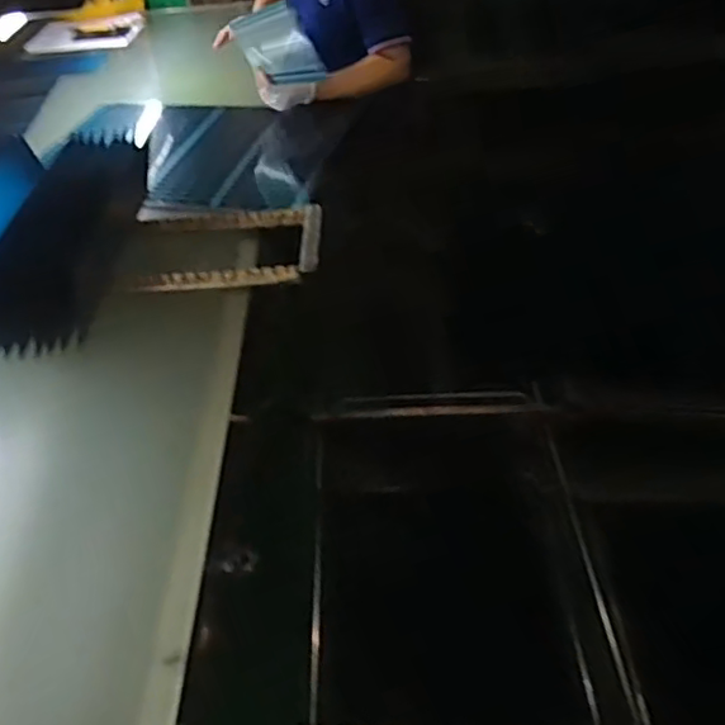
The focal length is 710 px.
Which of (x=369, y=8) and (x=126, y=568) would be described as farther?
(x=369, y=8)

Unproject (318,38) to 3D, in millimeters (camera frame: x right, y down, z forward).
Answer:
(-96, -724, 1534)

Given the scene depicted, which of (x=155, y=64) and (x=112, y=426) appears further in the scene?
(x=155, y=64)

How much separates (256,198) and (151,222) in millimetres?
545

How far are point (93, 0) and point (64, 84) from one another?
1.647 feet

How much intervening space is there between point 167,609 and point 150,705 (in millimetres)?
90

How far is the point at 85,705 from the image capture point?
2.018 feet

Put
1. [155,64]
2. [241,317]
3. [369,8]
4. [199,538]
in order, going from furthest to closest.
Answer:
1. [155,64]
2. [369,8]
3. [241,317]
4. [199,538]

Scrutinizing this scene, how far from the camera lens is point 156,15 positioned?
2.168 meters

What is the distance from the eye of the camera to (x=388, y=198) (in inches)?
71.30

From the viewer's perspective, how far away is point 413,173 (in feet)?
5.845

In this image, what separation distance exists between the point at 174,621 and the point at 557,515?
0.707m

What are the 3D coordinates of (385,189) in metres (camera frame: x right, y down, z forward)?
(0.058, -0.444, 1.805)

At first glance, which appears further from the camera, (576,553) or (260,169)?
(260,169)

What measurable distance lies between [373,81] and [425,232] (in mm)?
420

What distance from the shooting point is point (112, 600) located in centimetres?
72.4

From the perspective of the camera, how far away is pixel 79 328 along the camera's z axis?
91.0cm

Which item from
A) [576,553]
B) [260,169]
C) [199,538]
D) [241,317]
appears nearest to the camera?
[199,538]

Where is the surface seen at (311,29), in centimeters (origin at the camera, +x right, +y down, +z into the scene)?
(-11.3, -74.5, 153.3)

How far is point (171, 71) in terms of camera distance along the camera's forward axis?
7.296 ft

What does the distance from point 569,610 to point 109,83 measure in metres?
1.622

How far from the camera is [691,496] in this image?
1.637 m

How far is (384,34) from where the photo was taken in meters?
1.447
